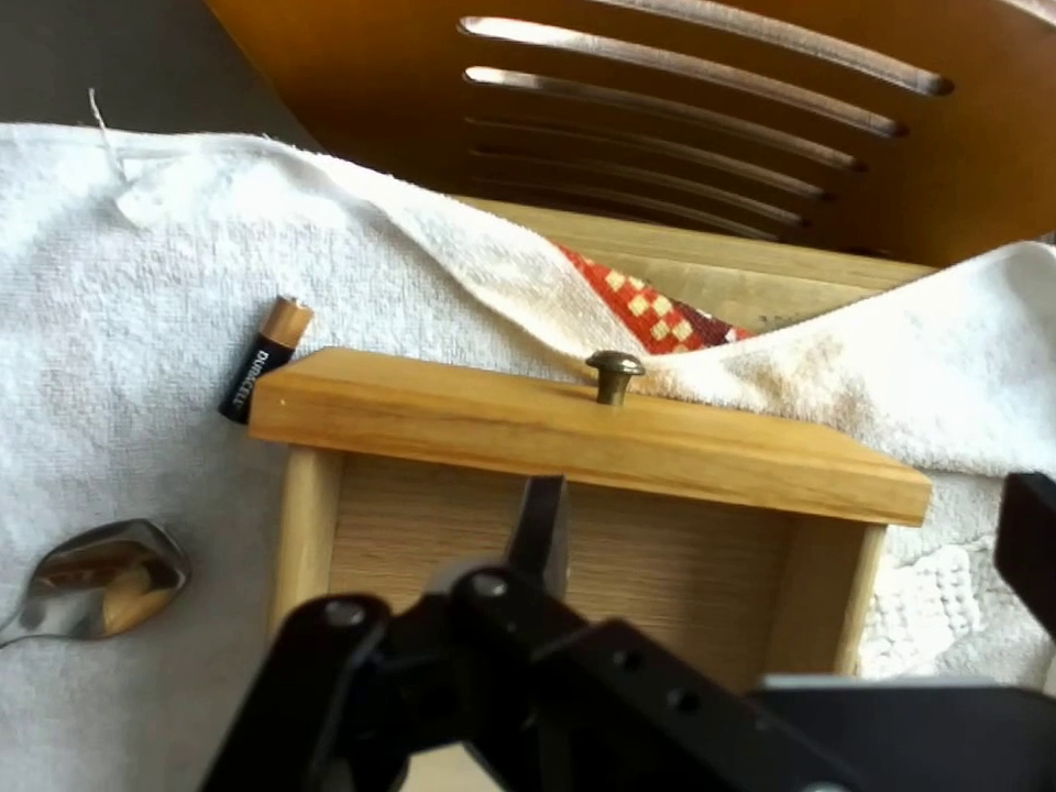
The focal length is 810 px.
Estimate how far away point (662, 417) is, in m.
0.283
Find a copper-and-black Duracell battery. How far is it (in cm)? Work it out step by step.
Location: (282, 331)
Edge pixels: (234, 420), (297, 301)
Span in pixels = √((297 − 234)² + (420 − 301)²) = 135 px
Physical span ≈ 5.0 cm
Depth = focal length × physical span ÷ span in pixels = 810 × 5.0 ÷ 135 = 30.0 cm
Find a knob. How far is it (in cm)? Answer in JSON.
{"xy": [618, 366], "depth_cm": 28.0}
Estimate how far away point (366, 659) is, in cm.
9.9
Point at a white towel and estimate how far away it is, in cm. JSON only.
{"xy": [116, 249], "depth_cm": 28.5}
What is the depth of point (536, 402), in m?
0.264
